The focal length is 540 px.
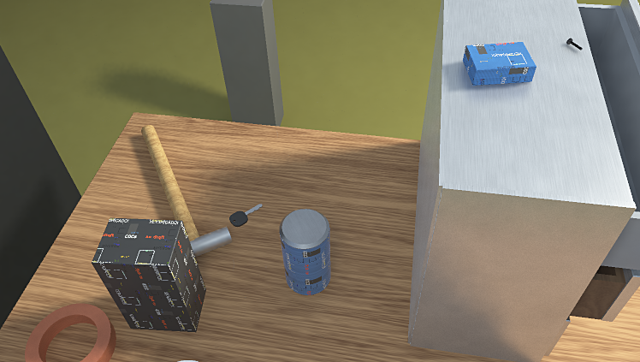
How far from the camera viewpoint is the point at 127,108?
7.876 feet

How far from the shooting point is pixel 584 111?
554mm

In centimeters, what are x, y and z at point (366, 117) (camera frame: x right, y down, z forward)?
(19.7, -26.9, 231.1)

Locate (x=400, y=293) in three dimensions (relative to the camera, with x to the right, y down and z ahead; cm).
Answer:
(11.4, 15.9, 77.8)

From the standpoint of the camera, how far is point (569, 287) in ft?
1.865

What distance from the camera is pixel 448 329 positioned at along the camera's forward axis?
0.676 metres

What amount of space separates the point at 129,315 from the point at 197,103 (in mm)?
1793

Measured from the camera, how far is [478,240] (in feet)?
1.763

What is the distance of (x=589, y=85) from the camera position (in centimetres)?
58.2

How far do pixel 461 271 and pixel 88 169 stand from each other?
1910 mm

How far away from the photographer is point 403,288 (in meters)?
0.782

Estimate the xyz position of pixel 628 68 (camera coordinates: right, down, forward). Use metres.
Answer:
(0.374, -0.136, 0.666)

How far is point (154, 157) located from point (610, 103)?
0.706 metres

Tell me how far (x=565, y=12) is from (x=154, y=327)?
2.209 ft

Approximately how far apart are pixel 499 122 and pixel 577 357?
0.361m

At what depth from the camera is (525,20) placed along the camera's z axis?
67.0 cm

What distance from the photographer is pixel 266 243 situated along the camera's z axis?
0.842 meters

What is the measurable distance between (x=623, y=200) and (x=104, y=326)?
63.2 centimetres
